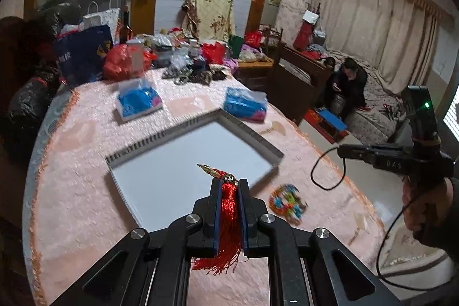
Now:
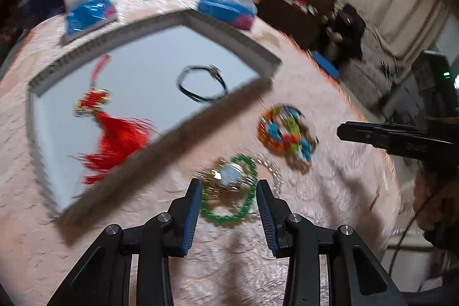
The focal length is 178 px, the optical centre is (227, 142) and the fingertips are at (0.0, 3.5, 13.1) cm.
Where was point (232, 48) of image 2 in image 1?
[251, 143]
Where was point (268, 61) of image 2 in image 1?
[276, 155]
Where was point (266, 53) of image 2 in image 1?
[274, 150]
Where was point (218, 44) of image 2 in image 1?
[241, 140]
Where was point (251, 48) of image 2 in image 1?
[264, 145]
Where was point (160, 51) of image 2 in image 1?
[203, 147]
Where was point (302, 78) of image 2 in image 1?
[300, 159]
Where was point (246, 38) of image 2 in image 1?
[261, 137]
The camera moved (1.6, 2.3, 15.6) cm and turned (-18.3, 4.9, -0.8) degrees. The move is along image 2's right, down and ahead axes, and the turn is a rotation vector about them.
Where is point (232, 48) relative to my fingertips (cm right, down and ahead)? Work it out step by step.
Same point in image 1: (251, 143)
Lens distortion: too large to triangulate
Depth by eye ≈ 27.2 cm
Right of the camera ≈ 0.8 cm
Down from the camera ≈ -16.0 cm
From the fingertips = (right, down, depth) - fingertips = (0.8, -16.0, 27.2) - (0.0, 3.5, 13.1) = (0.8, -19.5, 14.1) cm
Between the fingers? no
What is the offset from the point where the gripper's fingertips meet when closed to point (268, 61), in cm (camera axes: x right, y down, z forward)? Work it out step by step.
Same point in image 1: (276, 155)
Lens distortion: too large to triangulate
Depth by eye ≈ 24.3 cm
Right of the camera ≈ 6.0 cm
Down from the camera ≈ -12.2 cm
From the fingertips = (right, down, depth) - fingertips = (6.0, -12.2, 24.3) - (0.0, 3.5, 13.1) = (6.0, -15.7, 11.2) cm
Between the fingers? no
